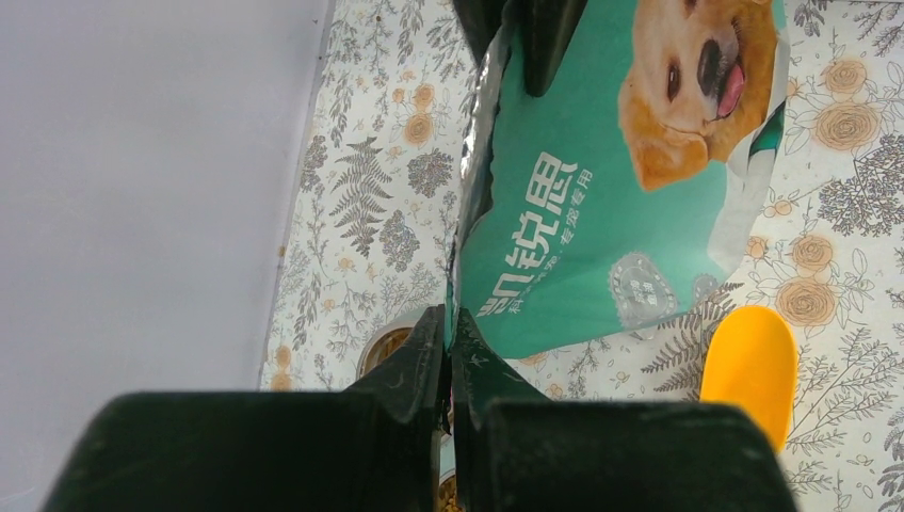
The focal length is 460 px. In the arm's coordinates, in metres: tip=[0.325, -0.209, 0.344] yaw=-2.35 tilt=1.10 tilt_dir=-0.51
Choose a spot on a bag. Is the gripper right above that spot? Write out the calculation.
Bag: pixel (632, 155)
Going straight down, the gripper lands at: (490, 321)
Error right in the image ≈ 0.055 m
Error up in the image ≈ 0.064 m
Image right, in the arm's axes = (cos(yaw), sin(yaw)) = (cos(-2.35), sin(-2.35)) = (-0.703, -0.711)
Image up, in the arm's axes = (-sin(yaw), cos(yaw)) = (0.711, -0.703)
Move = error right × image right + error up × image up = 0.055 × (-0.703, -0.711) + 0.064 × (0.711, -0.703) = (0.007, -0.084) m
New position = tip + move = (0.325, -0.209) + (0.007, -0.084) = (0.332, -0.293) m
Length of the move = √(0.007² + (-0.084)²) = 0.084 m
Lined up (within 0.02 m)? 0.084 ≥ 0.02, so no
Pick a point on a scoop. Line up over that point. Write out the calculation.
Scoop: pixel (752, 360)
Going straight down, the gripper lands at: (490, 321)
Error right in the image ≈ 0.108 m
Error up in the image ≈ -0.025 m
Image right, in the arm's axes = (cos(yaw), sin(yaw)) = (cos(-2.35), sin(-2.35)) = (-0.703, -0.711)
Image up, in the arm's axes = (-sin(yaw), cos(yaw)) = (0.711, -0.703)
Move = error right × image right + error up × image up = 0.108 × (-0.703, -0.711) + (-0.025) × (0.711, -0.703) = (-0.094, -0.059) m
New position = tip + move = (0.325, -0.209) + (-0.094, -0.059) = (0.231, -0.268) m
Length of the move = √((-0.094)² + (-0.059)²) = 0.111 m
Lined up already (within 0.02 m)? 0.111 ≥ 0.02, so no
